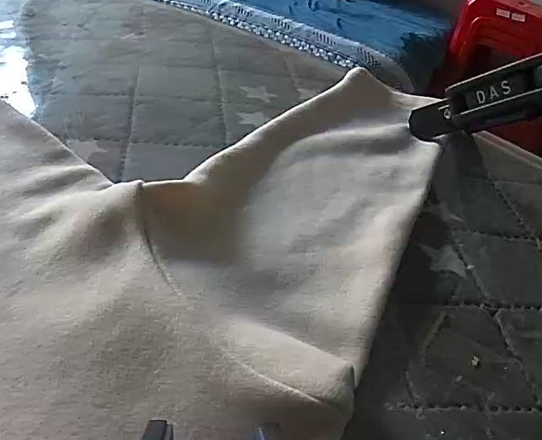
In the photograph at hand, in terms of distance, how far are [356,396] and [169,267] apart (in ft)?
0.267

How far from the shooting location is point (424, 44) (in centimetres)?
160.9

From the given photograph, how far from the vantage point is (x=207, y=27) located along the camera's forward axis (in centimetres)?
48.4

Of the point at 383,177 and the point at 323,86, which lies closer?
the point at 383,177

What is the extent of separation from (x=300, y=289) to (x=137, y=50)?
0.264 meters

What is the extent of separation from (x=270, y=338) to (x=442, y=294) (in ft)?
0.282

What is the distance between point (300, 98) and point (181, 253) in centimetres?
18.5

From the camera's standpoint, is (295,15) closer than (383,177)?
No

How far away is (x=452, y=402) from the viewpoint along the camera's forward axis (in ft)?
0.662

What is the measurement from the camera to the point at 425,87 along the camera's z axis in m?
1.592

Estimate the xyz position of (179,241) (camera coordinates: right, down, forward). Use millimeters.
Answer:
(-35, 8, 241)

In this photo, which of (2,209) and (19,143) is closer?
(2,209)

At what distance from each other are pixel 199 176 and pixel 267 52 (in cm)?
21.3

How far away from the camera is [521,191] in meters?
0.339

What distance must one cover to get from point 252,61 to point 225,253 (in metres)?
0.225

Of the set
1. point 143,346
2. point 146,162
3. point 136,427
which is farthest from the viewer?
point 146,162

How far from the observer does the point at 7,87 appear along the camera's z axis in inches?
13.90

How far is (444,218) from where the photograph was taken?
30.0 cm

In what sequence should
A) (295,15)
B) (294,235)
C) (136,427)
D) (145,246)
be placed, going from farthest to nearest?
1. (295,15)
2. (294,235)
3. (145,246)
4. (136,427)

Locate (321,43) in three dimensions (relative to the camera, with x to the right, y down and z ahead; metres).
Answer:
(0.129, -0.435, 1.496)

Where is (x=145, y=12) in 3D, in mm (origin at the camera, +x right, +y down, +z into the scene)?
(-103, -179, 505)

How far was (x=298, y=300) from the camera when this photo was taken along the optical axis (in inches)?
8.90

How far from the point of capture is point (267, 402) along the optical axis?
17.8 cm
